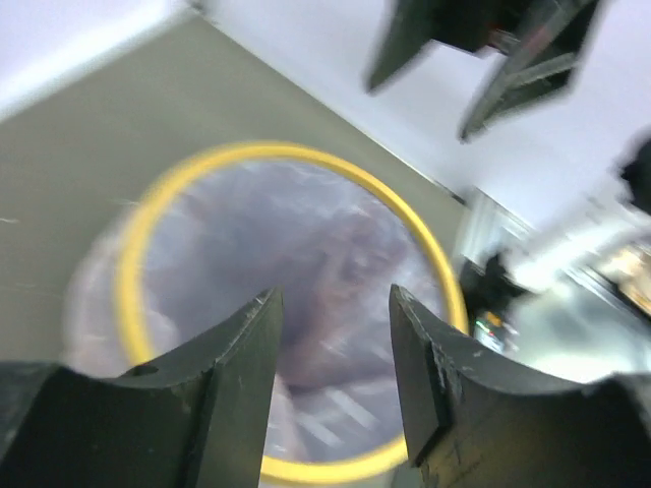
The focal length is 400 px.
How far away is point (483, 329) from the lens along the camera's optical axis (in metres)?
0.710

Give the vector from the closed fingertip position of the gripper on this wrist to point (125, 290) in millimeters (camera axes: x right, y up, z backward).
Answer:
(-115, -6, -70)

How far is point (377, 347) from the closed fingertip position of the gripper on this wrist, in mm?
205

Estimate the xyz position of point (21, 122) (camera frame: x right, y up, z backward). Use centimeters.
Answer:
(-42.3, 16.7, -53.8)

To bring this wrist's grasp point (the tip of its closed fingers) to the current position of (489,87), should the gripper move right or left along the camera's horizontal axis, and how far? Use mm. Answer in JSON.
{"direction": "right", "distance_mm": 88}

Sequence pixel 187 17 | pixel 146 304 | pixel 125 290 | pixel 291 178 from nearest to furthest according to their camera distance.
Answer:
pixel 125 290 < pixel 146 304 < pixel 291 178 < pixel 187 17

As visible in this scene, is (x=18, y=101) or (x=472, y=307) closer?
(x=18, y=101)

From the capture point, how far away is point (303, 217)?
374 mm

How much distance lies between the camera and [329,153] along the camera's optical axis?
761 millimetres

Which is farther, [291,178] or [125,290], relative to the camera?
[291,178]

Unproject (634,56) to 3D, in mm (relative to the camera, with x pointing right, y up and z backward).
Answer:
(478, 297, -620)

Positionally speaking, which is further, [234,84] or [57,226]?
[234,84]

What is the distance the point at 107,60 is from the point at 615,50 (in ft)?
2.687

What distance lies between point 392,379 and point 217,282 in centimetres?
19.5

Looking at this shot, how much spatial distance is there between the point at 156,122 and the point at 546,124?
698mm

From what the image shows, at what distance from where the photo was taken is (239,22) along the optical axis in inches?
33.61

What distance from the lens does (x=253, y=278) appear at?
0.418m

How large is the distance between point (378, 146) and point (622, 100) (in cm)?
43.0

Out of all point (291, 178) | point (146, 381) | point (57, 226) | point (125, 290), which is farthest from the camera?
point (57, 226)

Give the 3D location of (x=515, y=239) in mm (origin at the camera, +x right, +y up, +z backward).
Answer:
(409, 12, -876)

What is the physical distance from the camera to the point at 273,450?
22.9 cm

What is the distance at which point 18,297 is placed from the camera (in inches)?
17.49

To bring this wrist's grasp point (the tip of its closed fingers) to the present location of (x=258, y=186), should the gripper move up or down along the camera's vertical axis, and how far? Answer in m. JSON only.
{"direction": "up", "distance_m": 0.069}

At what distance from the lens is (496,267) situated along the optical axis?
0.621 meters

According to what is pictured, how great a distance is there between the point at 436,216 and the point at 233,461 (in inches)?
30.24

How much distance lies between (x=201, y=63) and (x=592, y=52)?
670 millimetres

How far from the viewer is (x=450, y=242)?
2.586 ft
